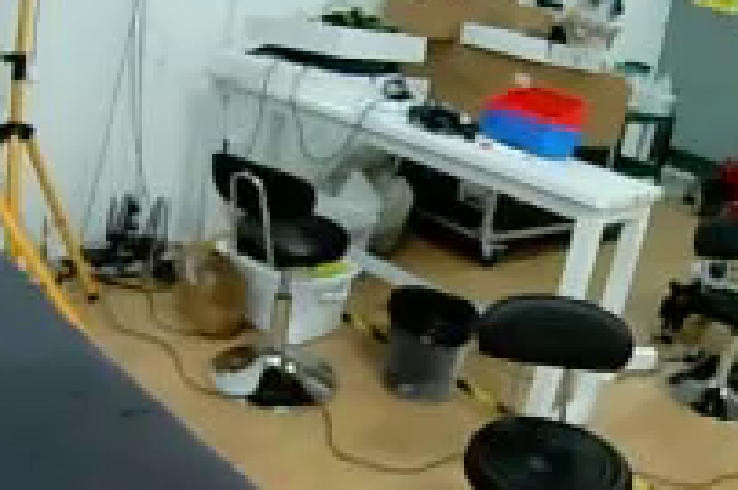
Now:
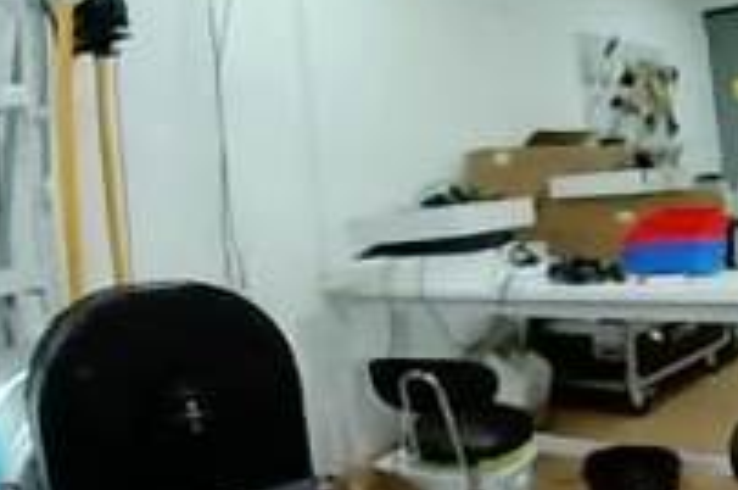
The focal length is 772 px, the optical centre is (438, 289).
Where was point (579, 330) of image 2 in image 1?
[440, 172]
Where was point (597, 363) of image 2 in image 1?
[457, 206]
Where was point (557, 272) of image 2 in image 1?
[416, 115]
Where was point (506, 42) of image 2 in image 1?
out of view
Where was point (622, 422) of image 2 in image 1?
[466, 267]
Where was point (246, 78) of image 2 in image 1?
out of view
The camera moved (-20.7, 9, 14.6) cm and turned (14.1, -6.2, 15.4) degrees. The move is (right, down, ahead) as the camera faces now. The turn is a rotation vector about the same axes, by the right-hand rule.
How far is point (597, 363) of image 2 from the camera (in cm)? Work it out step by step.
In image 1: (457, 206)
Lens distortion: small
Corrected for the turn = (457, 206) rotated by (-14.1, 6.2, -15.4) degrees = (543, 381)
Shift in x = 543 − 597 = -54 px
Pixels from centre = 543 − 438 = 105 px
Depth = (focal length × move right − pixels from centre × move ahead) ÷ shift = (772 × (-20.7) − 105 × 14.6) ÷ (-54) = (-15980.4 − 1533) ÷ (-54) = -17513.4 ÷ (-54) = 324.3 cm
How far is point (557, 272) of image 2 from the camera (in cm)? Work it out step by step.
In image 1: (416, 115)
Lens distortion: small
Corrected for the turn = (416, 115) rotated by (-14.1, 6.2, -15.4) degrees = (479, 306)
Shift in x = 479 − 557 = -78 px
Pixels from centre = 479 − 438 = 41 px
Depth = (focal length × move right − pixels from centre × move ahead) ÷ shift = (772 × (-20.7) − 41 × 14.6) ÷ (-78) = (-15980.4 − 598.6) ÷ (-78) = -16579 ÷ (-78) = 212.6 cm
